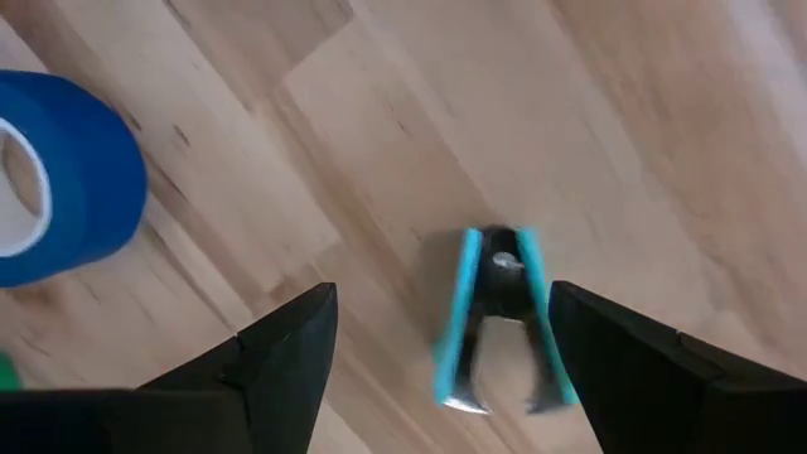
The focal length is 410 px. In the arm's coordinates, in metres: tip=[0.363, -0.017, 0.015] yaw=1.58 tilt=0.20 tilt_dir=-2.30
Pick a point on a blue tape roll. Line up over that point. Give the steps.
Blue tape roll: pixel (51, 178)
Going straight down, the gripper lands at: (453, 283)
Gap right in the picture ≈ -0.107 m
Gap up in the picture ≈ 0.031 m
Picture right, in the arm's axes = (cos(yaw), sin(yaw)) = (cos(1.58), sin(1.58)) = (-0.009, 1.000)
Picture up, in the arm's axes = (-sin(yaw), cos(yaw)) = (-1.000, -0.009)
Move = gap right × picture right + gap up × picture up = -0.107 × (-0.009, 1.000) + 0.031 × (-1.000, -0.009) = (-0.030, -0.107) m
Goal = tip + move = (0.363, -0.017) + (-0.030, -0.107) = (0.333, -0.124) m
Distance to move = √((-0.030)² + (-0.107)²) = 0.111 m
Lined up before the move (within 0.02 m)? 0.111 ≥ 0.02, so no
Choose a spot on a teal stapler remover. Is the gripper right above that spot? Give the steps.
Teal stapler remover: pixel (498, 317)
Going straight down, the gripper lands at: (453, 283)
Gap right in the picture ≈ 0.014 m
Gap up in the picture ≈ -0.010 m
Picture right, in the arm's axes = (cos(yaw), sin(yaw)) = (cos(1.58), sin(1.58)) = (-0.009, 1.000)
Picture up, in the arm's axes = (-sin(yaw), cos(yaw)) = (-1.000, -0.009)
Move = gap right × picture right + gap up × picture up = 0.014 × (-0.009, 1.000) + (-0.010) × (-1.000, -0.009) = (0.010, 0.014) m
Goal = tip + move = (0.363, -0.017) + (0.010, 0.014) = (0.373, -0.003) m
Distance to move = √(0.010² + 0.014²) = 0.017 m
Lined up (within 0.02 m)? 0.017 < 0.02, so yes
